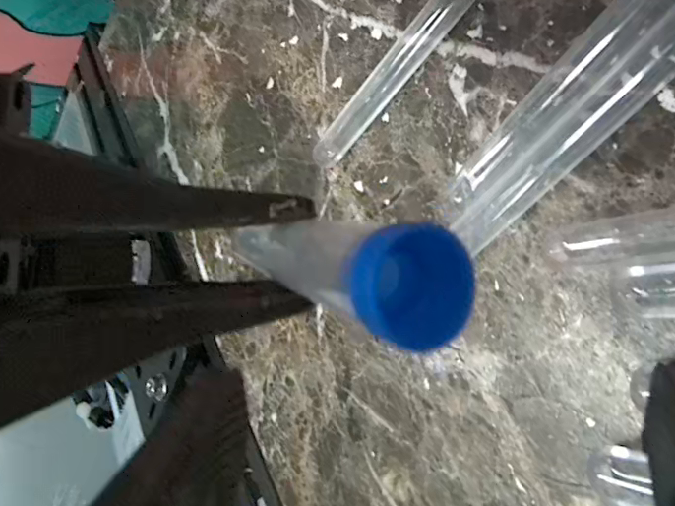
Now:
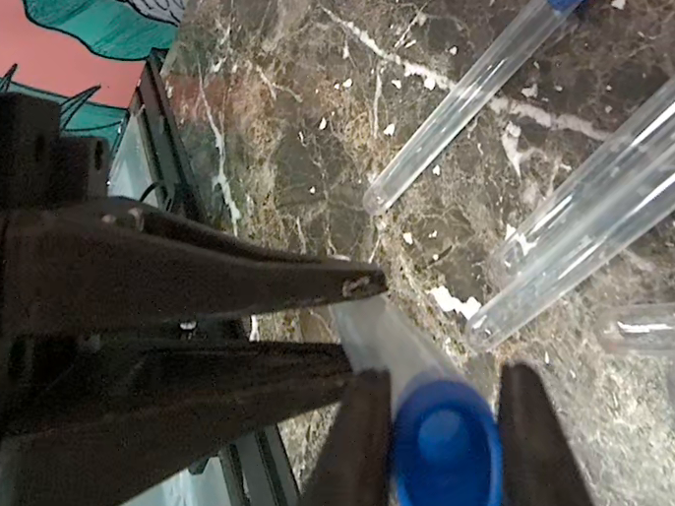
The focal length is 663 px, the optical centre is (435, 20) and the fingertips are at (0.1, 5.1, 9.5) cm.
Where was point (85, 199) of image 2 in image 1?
[1, 126]
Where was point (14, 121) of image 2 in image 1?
out of view
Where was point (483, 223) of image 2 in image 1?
[432, 164]
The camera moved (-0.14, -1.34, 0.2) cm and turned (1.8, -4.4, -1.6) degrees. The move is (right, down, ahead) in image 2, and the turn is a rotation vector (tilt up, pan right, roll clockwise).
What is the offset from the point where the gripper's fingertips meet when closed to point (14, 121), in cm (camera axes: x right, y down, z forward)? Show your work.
Match in image 1: out of view, so can't triangulate
Depth ~ 14.9 cm
Right of the camera ~ -9.5 cm
Down from the camera ~ 2.1 cm
From the fingertips = (right, down, depth) - fingertips = (-9.5, 2.1, 14.9) - (0.1, 5.1, 9.5) = (-9.6, -3.0, 5.4) cm
Between the fingers? no
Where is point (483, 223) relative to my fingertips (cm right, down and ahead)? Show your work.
Match in image 1: (432, 164)
Lens distortion: small, but non-square pixels can throw off triangulation
Depth ~ 27.9 cm
Right of the camera ~ 2.0 cm
Down from the camera ~ 8.0 cm
From the fingertips = (right, down, depth) - fingertips = (2.0, 8.0, 27.9) - (0.1, 5.1, 9.5) = (1.9, 2.9, 18.4) cm
Between the fingers? no
